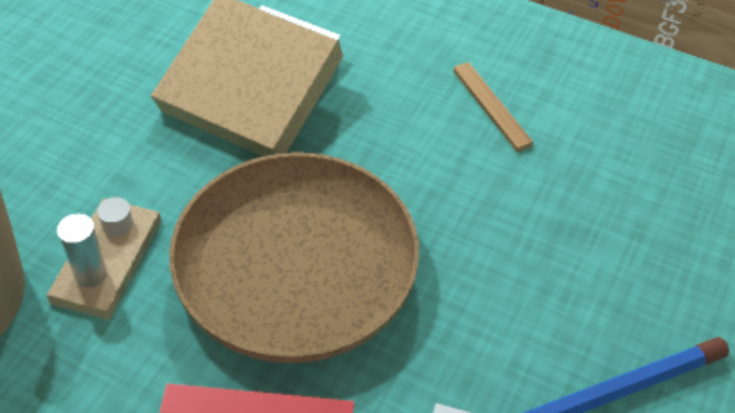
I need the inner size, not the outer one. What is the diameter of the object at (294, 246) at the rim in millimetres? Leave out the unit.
125
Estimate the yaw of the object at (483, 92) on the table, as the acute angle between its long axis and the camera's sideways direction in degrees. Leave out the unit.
63
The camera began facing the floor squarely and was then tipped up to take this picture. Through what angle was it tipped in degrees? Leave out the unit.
38
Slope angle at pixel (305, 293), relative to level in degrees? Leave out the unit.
0
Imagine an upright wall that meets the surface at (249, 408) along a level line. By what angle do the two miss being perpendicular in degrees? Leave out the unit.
0
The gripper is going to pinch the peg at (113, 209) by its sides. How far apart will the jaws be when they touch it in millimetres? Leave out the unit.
17
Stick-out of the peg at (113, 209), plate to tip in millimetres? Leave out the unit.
13
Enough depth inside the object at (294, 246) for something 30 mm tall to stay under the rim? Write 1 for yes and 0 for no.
0
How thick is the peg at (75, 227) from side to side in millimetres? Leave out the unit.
17
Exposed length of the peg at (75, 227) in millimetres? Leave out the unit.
41
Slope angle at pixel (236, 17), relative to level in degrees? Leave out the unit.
18
